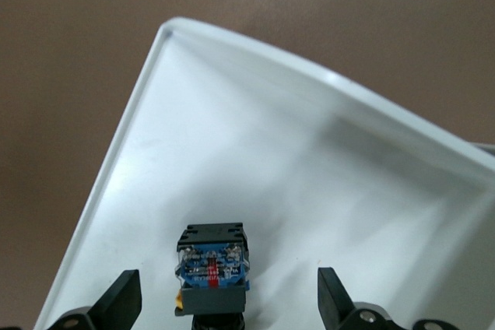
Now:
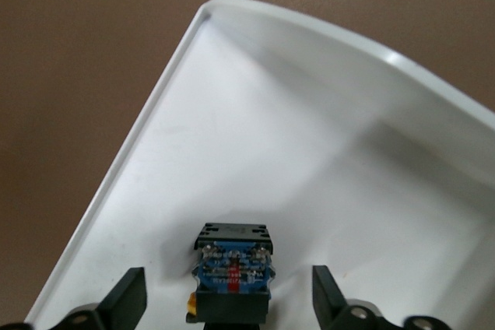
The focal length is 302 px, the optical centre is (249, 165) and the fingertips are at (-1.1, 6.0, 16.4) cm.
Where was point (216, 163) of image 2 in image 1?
[192, 168]
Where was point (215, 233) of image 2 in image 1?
[195, 235]
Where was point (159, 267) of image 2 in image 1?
[151, 266]
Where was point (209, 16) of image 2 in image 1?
[171, 34]
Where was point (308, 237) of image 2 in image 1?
[282, 230]
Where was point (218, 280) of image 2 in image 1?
[199, 278]
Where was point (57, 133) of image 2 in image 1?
[48, 145]
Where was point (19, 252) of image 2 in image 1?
[27, 258]
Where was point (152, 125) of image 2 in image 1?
[129, 140]
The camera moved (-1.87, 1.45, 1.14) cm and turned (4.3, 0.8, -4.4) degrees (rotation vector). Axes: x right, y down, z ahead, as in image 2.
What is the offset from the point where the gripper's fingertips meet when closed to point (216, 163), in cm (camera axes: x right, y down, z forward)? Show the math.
Match in image 1: (192, 168)
Lens distortion: small
Corrected for the turn = (192, 168) rotated by (-4.3, -0.8, 4.4) degrees = (187, 186)
Shift in x = 187 - 216 = -29 px
Pixels from centre = 187 - 249 = -62 px
Depth = (focal length * move right - pixels from centre * move ahead) / shift = (302 * (-1.87) - (-62) * 1.14) / (-29) = (-564.74 - (-70.68)) / (-29) = -494.06 / (-29) = 17.0 cm
Right of the camera = (x - centre x) * depth / focal length = (216 - 249) * 17.0 / 302 = -1.9 cm
Down from the camera = (y - centre y) * depth / focal length = (163 - 165) * 17.0 / 302 = -0.1 cm
Offset = (right, down, depth) - fingertips = (-1.9, -0.1, 17.0) - (-1.1, 6.0, 16.4) = (-0.8, -6.1, 0.6) cm
Between the fingers? no
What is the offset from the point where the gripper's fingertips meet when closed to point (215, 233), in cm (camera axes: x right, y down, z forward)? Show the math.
Match in image 1: (195, 235)
Lens distortion: small
Corrected for the turn = (195, 235) rotated by (-4.3, -0.8, 4.4) degrees = (183, 255)
Shift in x = 183 - 215 = -32 px
Pixels from centre = 183 - 249 = -66 px
Depth = (focal length * move right - pixels from centre * move ahead) / shift = (302 * (-1.87) - (-66) * 1.14) / (-32) = (-564.74 - (-75.24)) / (-32) = -489.5 / (-32) = 15.3 cm
Right of the camera = (x - centre x) * depth / focal length = (215 - 249) * 15.3 / 302 = -1.7 cm
Down from the camera = (y - centre y) * depth / focal length = (233 - 165) * 15.3 / 302 = 3.4 cm
Offset = (right, down, depth) - fingertips = (-1.7, 3.4, 15.3) - (-1.1, 6.0, 16.4) = (-0.6, -2.6, -1.1) cm
Between the fingers? no
